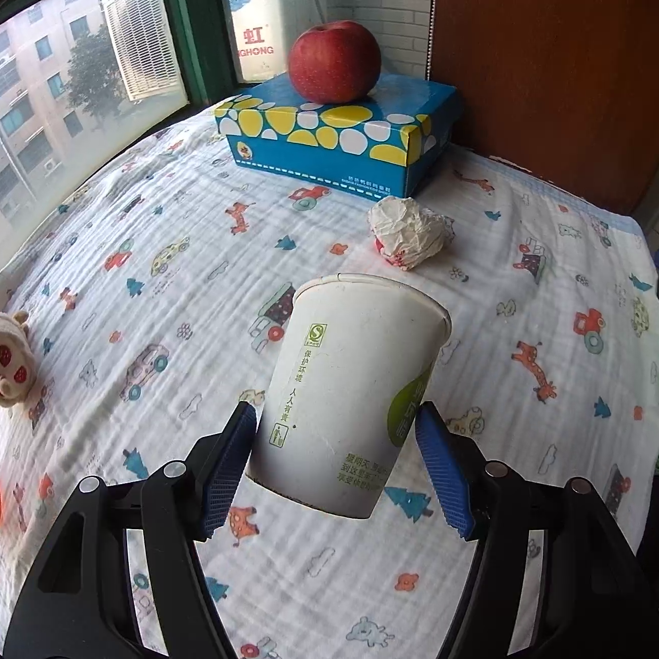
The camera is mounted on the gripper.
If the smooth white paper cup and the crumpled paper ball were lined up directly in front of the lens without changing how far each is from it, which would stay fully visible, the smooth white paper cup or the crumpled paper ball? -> the smooth white paper cup
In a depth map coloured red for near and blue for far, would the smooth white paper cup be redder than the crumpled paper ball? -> yes
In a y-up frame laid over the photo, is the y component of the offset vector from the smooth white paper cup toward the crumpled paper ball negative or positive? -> positive
